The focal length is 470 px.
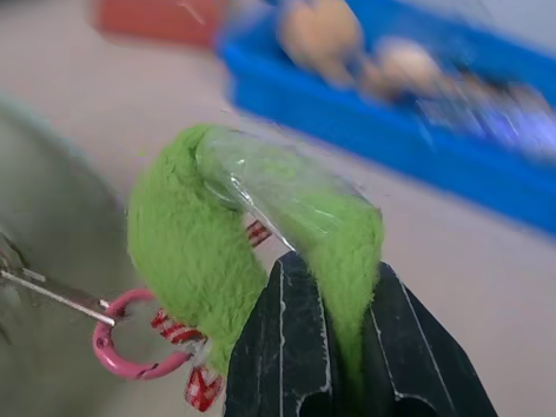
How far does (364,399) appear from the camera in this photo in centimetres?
6.7

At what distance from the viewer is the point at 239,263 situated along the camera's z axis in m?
0.108

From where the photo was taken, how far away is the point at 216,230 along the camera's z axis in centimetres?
10.9

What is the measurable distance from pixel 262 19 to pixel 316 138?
0.120 meters

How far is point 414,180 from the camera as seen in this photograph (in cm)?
38.5

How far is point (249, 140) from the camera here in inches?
4.28

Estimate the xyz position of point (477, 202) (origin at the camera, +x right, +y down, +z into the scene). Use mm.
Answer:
(163, -5, 376)

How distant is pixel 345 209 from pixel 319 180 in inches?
0.41

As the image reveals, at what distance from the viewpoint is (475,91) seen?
1.393ft

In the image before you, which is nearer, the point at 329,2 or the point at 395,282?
the point at 395,282

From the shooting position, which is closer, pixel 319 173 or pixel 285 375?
pixel 285 375

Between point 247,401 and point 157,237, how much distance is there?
0.194 feet

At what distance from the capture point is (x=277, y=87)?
1.215ft

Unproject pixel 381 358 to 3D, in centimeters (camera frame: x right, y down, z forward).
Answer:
(1.4, 2.1, 6.3)

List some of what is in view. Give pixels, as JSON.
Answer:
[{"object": "pink ring", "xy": [125, 336]}]

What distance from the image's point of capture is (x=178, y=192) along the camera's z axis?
111 millimetres

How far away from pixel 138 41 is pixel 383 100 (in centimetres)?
24.1

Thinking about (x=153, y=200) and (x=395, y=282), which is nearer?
(x=395, y=282)
